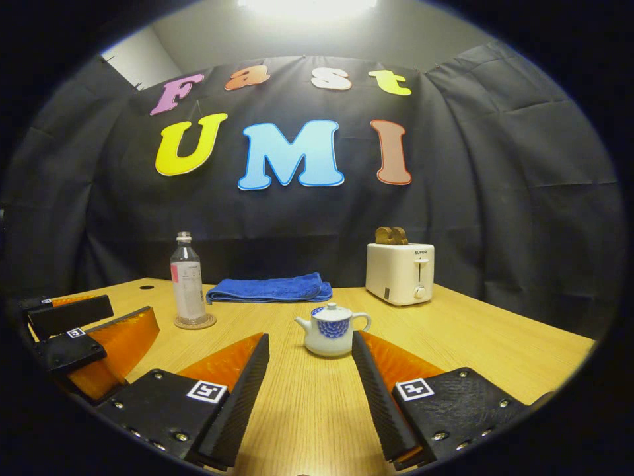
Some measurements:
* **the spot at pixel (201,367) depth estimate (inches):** 3
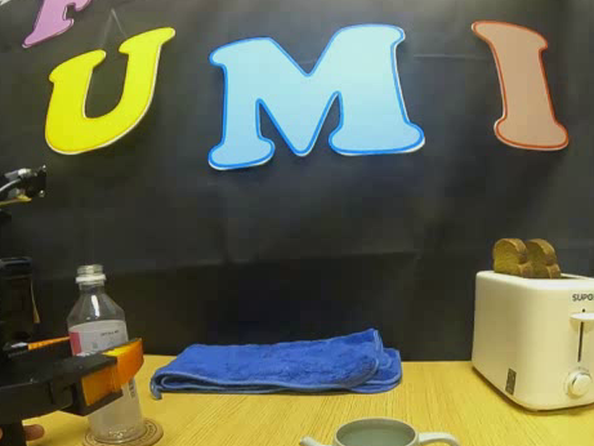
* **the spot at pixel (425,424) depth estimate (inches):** 14
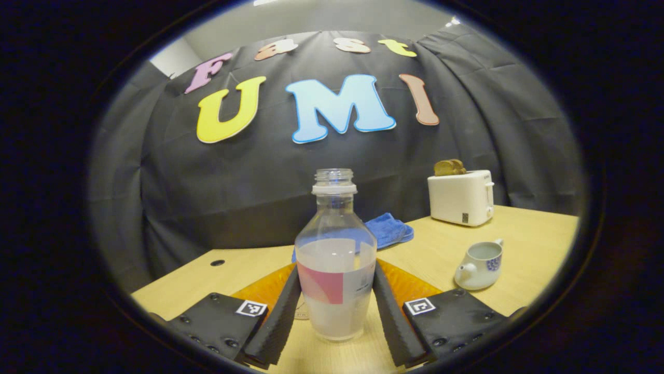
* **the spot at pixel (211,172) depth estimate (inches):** 21
